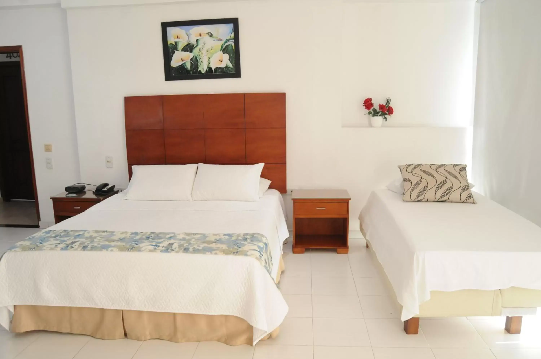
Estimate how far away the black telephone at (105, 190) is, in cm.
393.0
